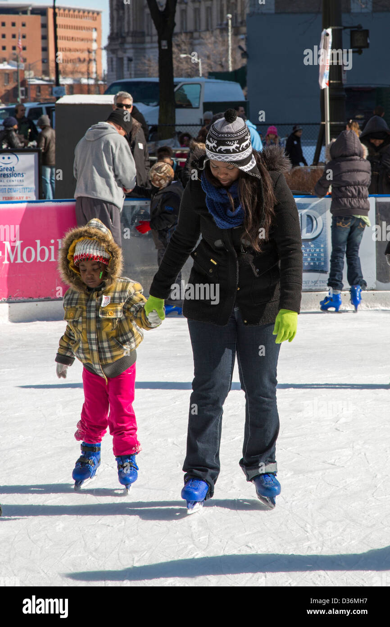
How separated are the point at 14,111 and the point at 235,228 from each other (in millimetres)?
19145

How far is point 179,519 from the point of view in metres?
3.12

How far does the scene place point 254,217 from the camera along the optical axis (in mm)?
2939

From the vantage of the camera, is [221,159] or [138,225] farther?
[138,225]

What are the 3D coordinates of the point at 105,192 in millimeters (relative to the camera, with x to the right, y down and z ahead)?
(-878, -1188, 7523)

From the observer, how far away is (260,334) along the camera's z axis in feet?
10.1

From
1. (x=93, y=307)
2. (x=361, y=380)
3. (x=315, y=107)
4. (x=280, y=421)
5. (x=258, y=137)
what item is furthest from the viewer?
(x=315, y=107)

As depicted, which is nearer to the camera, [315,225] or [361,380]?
[361,380]

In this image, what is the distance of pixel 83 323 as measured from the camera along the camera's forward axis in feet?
10.9

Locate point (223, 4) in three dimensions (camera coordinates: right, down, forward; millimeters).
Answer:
(2890, -31652, 78625)

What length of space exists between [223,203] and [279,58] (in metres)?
30.3

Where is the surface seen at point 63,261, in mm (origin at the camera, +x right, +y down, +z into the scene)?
(-574, -227, 3346)

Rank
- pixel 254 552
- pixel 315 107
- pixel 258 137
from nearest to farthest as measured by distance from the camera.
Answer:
pixel 254 552, pixel 258 137, pixel 315 107

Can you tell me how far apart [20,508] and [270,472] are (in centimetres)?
108

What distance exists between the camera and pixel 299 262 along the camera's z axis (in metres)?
3.02

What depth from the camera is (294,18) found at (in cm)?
3141

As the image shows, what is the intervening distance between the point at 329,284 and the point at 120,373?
16.7 feet

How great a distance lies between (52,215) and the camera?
7.79 metres

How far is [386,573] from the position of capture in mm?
2613

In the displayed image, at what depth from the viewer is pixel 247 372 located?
124 inches

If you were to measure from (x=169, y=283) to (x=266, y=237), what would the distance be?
48 centimetres

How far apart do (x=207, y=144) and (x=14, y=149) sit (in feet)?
30.1

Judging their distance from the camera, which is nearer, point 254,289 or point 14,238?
point 254,289
